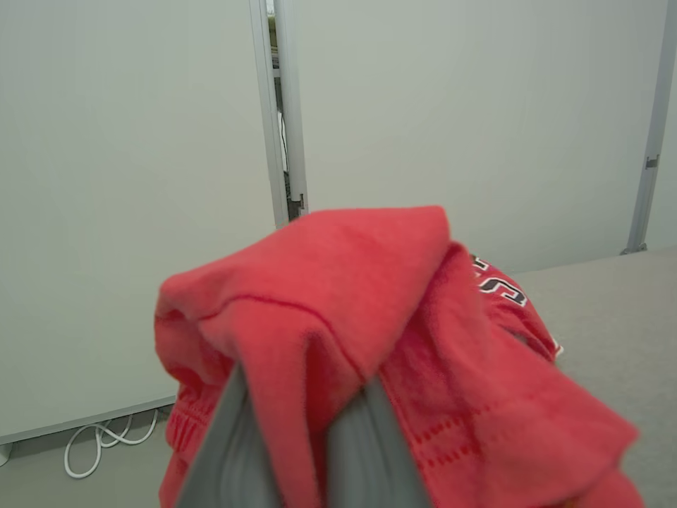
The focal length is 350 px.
The camera is separated from the point at (135, 385) by 28.5 in.
The camera is separated from the point at (584, 69) by 34.8 in.
The camera is separated from the point at (509, 224) by 37.6 in.
The camera is separated from the point at (433, 18) by 28.1 in.
